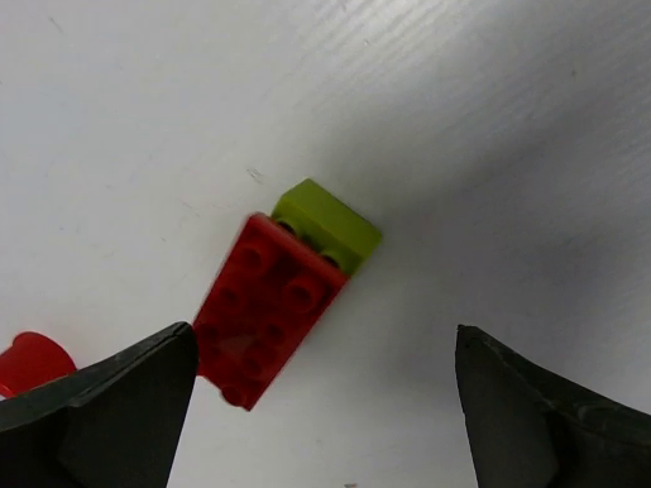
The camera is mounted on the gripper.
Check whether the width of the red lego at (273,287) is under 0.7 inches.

no

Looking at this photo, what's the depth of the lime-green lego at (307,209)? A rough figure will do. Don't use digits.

six inches

